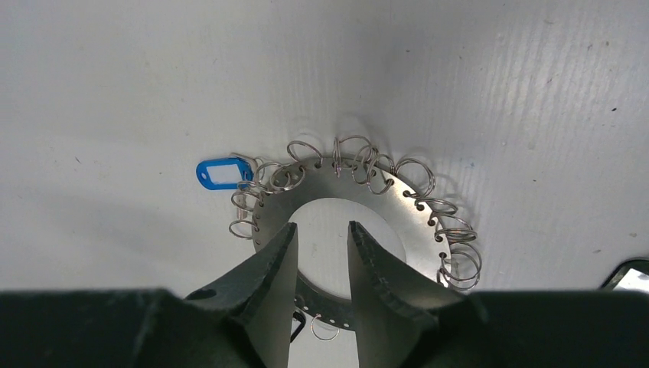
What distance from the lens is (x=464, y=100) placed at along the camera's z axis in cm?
16.2

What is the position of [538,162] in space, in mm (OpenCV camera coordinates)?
(105, -12, 161)

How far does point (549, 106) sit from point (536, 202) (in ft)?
0.162

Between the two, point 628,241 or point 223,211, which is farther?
point 223,211

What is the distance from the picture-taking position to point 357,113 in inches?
7.22

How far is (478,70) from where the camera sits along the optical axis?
0.506ft

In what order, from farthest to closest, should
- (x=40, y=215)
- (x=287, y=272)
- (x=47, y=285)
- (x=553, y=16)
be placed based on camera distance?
(x=47, y=285), (x=40, y=215), (x=553, y=16), (x=287, y=272)

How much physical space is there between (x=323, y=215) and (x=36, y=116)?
0.271 m

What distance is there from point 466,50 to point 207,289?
0.149m

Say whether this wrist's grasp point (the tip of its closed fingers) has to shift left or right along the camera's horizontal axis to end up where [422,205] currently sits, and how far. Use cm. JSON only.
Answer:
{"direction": "right", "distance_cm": 5.8}

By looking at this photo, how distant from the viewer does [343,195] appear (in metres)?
0.208

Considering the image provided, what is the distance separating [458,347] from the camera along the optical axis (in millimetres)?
35

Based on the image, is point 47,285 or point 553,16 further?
point 47,285

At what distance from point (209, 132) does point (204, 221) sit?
7.8cm

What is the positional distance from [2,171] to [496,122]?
0.460 m

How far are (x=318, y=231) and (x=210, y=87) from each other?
0.118m

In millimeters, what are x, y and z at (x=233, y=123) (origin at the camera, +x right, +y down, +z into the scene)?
(-60, -41, 215)

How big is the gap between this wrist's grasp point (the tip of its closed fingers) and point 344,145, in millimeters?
62

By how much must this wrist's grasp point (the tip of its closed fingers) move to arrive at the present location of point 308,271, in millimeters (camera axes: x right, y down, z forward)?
(-11, 46, 97)

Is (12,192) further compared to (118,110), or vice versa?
(12,192)

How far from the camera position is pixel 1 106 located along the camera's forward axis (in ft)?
0.976

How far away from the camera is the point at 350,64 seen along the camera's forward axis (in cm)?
17.3

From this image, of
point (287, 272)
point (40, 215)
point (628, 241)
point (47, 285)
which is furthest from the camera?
point (47, 285)

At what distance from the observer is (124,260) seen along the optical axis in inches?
13.04

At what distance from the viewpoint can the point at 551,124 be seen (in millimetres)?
153

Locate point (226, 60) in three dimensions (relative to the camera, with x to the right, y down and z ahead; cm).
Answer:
(-6.0, -7.6, 19.8)

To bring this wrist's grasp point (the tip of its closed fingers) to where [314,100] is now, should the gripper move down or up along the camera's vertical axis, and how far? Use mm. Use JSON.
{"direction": "up", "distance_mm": 67}
